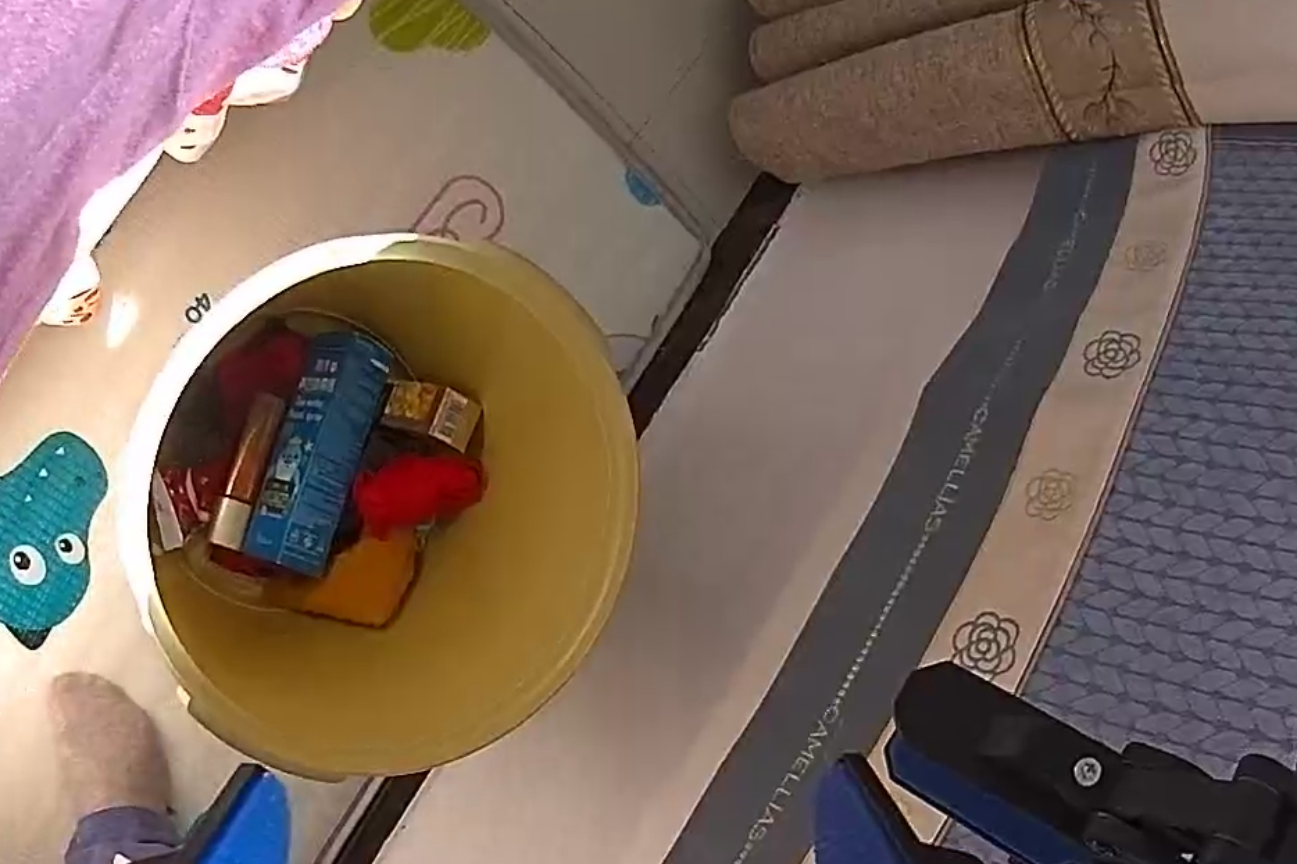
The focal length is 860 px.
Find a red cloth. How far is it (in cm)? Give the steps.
Pixel: (417, 489)
Opposite edges: (356, 506), (483, 470)
Size in the image = √((483 − 356)² + (506 − 470)²) = 132 px
Physical size ≈ 9.3 cm
Distance = focal length × physical size ÷ size in the image = 860 × 9.3 ÷ 132 = 60.6 cm
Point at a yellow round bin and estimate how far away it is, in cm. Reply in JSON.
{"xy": [549, 600], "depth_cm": 51.8}
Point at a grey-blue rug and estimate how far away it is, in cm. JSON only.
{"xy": [1243, 489], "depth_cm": 30.9}
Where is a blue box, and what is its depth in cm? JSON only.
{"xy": [320, 447], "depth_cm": 57.6}
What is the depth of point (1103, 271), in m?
0.43
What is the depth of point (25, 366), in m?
0.52
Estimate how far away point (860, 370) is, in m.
0.57
